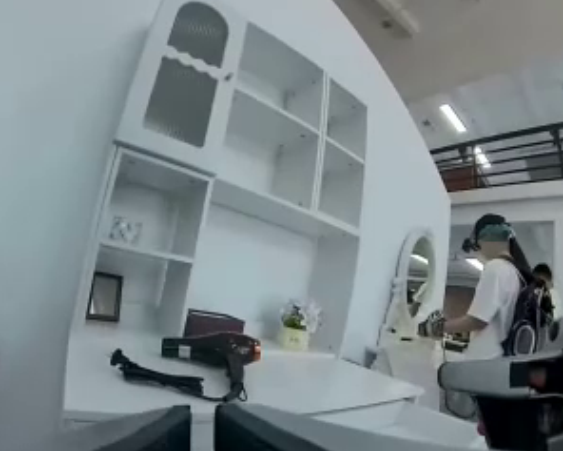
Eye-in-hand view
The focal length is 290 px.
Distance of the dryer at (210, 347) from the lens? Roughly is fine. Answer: 61 centimetres
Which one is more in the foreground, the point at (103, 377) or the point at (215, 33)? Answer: the point at (103, 377)
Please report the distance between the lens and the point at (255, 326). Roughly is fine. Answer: 116 centimetres
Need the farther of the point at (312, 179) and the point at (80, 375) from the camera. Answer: the point at (312, 179)
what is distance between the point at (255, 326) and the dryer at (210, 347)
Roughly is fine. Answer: 57 centimetres
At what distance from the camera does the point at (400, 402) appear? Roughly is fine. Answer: 83 centimetres
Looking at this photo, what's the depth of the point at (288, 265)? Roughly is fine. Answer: 131 centimetres
